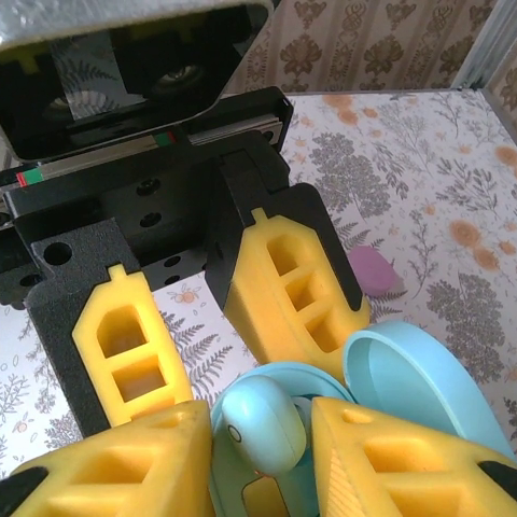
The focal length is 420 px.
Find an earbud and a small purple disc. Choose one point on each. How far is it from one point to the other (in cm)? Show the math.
Earbud: at (266, 430), depth: about 8.4 cm
Small purple disc: at (376, 275), depth: about 46.0 cm
Offset in the image plane: about 13.0 cm
Depth offset = 46.0 - 8.4 = 37.6 cm
Straight-line distance = sqrt(offset in the image plane^2 + depth offset^2) = sqrt(13.0^2 + 37.6^2) = 39.8 cm
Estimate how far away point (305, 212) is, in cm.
13.0
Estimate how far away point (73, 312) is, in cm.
10.2
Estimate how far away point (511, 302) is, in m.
0.49
